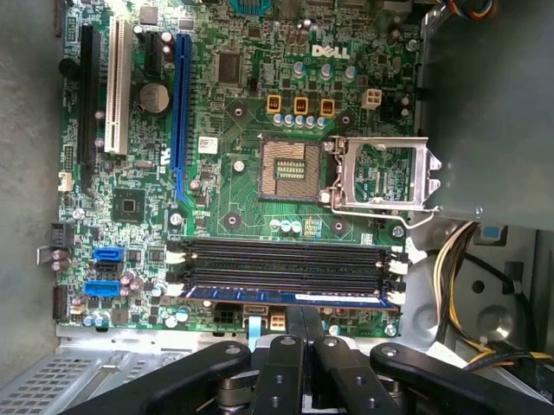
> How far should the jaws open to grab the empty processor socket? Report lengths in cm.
roughly 4.1 centimetres
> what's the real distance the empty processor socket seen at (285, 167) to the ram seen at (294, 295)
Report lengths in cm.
~8.7 centimetres
